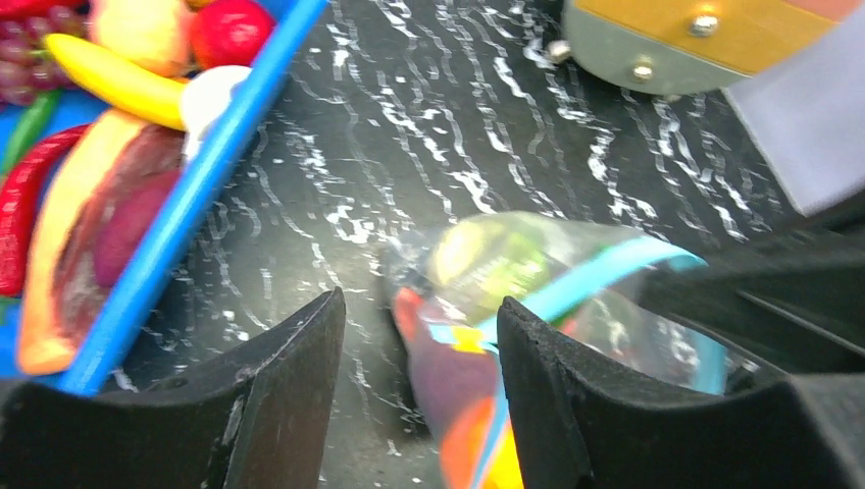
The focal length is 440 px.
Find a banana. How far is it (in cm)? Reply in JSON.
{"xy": [136, 91], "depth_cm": 33.4}
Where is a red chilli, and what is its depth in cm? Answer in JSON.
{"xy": [26, 180], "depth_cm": 33.1}
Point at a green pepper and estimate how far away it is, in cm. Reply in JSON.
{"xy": [40, 111], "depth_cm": 35.4}
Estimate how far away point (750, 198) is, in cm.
55.7
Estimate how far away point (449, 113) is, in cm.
46.9
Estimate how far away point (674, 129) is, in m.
0.546
